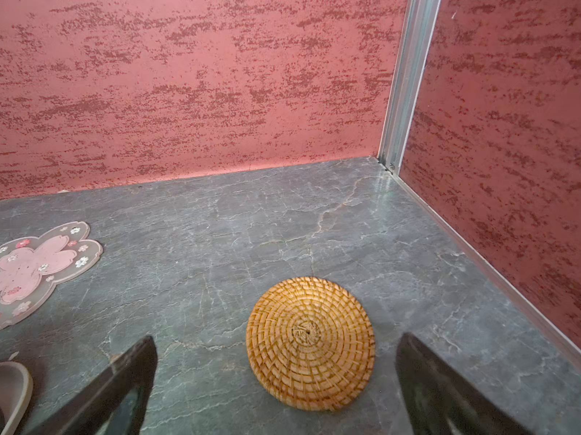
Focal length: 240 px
<question>Can you estimate how wide the wicker disc actually is (cm)?</question>
<answer>10.4 cm</answer>
<question>How far from the camera would you say the wicker disc is (cm)?</question>
<answer>20.6 cm</answer>
